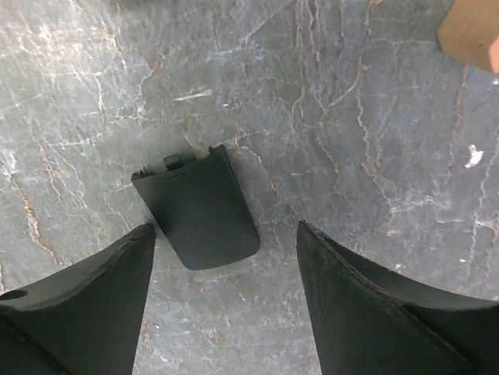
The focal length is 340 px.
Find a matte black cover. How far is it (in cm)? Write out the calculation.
Location: (192, 197)
Edges: (160, 225), (241, 193)
Apparent size = √((241 − 160)² + (225 − 193)²) = 87 px
Physical size ≈ 3.8 cm
Depth = focal length × physical size ÷ apparent size = 340 × 3.8 ÷ 87 = 14.9 cm
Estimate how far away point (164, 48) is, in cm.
10.8
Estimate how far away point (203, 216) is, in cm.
14.3
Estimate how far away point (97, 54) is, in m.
0.109
